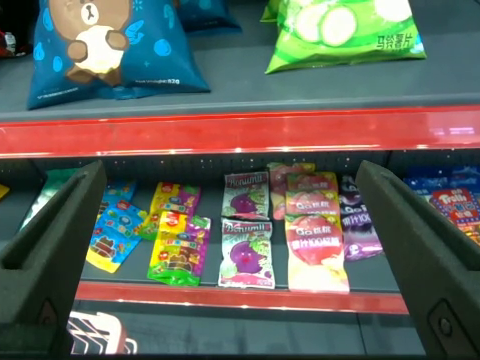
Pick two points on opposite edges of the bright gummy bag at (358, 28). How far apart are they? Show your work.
Physical size ~ 13.7 cm
Endpoints: (278, 36), (414, 23)
Apparent size = sqrt((414 - 278)**2 + (36 - 23)**2) = 137 px
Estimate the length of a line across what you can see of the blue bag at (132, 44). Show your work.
Physical size ~ 16.8 cm
Endpoints: (33, 54), (186, 39)
Apparent size = sqrt((186 - 33)**2 + (54 - 39)**2) = 154 px
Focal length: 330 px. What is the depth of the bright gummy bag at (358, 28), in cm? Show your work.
Depth = focal length * physical size / apparent size = 330 * 13.7 / 137 = 33.0 cm
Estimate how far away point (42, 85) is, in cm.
35.9
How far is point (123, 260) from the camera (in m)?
0.690
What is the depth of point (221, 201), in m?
0.770
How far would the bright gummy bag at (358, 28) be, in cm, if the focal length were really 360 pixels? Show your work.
Depth = focal length * physical size / apparent size = 360 * 13.7 / 137 = 36.0 cm
